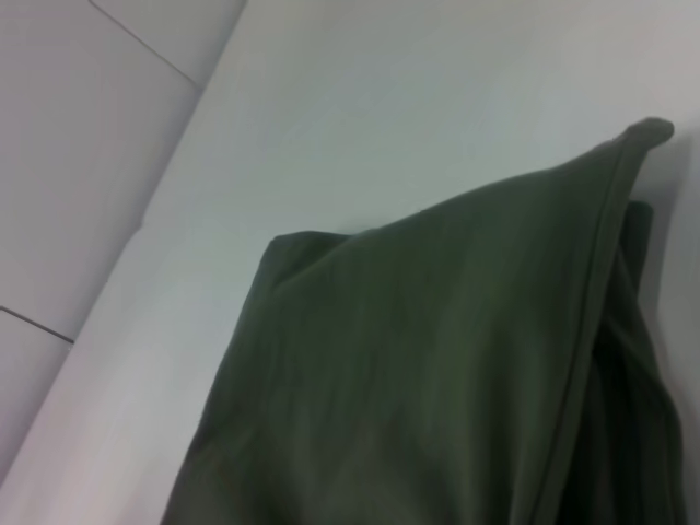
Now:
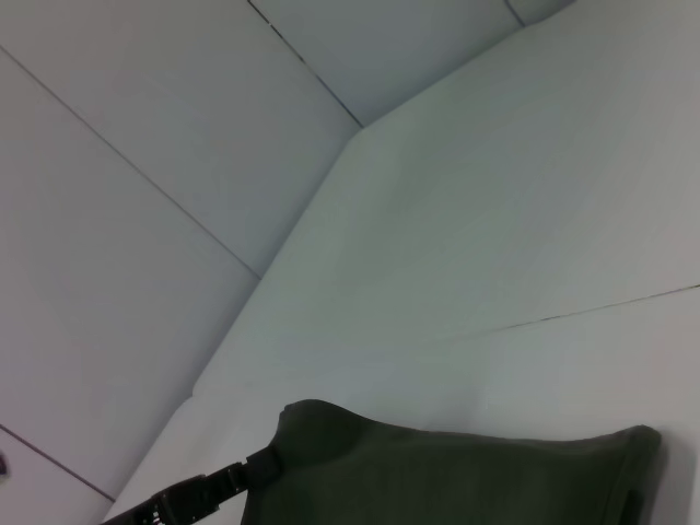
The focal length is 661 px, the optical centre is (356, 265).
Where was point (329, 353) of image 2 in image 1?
[287, 151]
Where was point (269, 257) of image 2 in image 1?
[211, 68]
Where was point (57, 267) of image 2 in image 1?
out of view
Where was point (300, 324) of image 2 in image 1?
[251, 129]
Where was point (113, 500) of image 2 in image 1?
[71, 341]
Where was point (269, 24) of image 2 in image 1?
out of view
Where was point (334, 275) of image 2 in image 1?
[284, 69]
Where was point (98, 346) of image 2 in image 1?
[25, 177]
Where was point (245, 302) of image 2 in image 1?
[190, 122]
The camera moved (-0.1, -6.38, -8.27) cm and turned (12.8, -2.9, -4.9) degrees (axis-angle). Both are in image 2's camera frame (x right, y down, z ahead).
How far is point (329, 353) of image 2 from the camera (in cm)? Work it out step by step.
Same point in image 1: (287, 151)
Lens distortion: small
Corrected for the turn = (287, 151) rotated by (-12.8, 2.9, 4.9) degrees = (325, 296)
Disparity in y = 296 - 353 = -57 px
Pixels from centre = 296 - 265 = 31 px
Depth = (focal length * move down - pixels from centre * move ahead) / disparity = (661 * (-6.38) - 31 * (-8.27)) / (-57) = (-4217.18 - (-256.37)) / (-57) = -3960.81 / (-57) = 69.5 cm
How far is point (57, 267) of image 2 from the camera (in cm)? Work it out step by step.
Same point in image 1: out of view, so can't triangulate
Depth: about 87.6 cm
